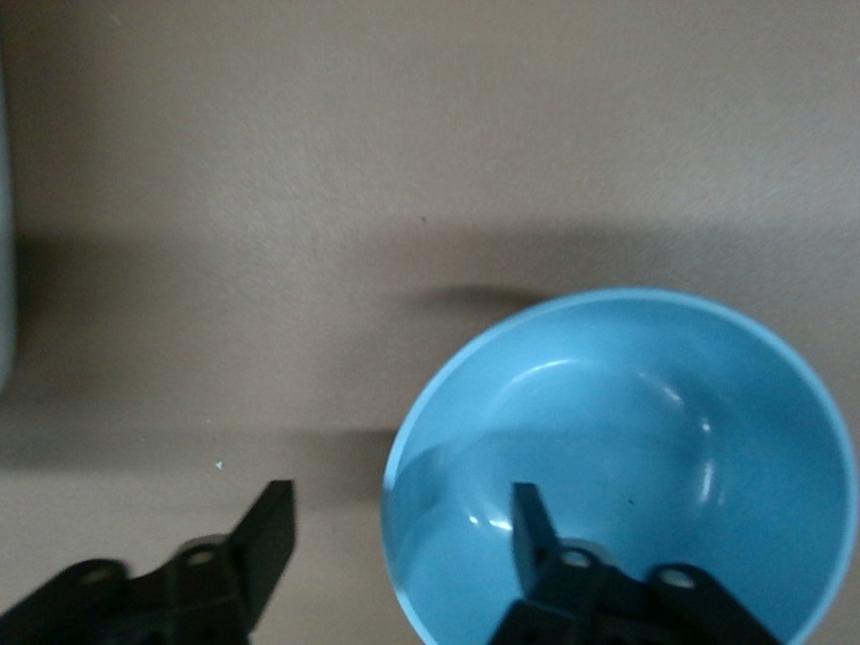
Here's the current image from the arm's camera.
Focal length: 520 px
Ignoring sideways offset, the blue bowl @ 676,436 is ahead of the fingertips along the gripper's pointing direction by 2.8 cm.
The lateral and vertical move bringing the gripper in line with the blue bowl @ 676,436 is 9.9 cm to the right and 2.0 cm up.
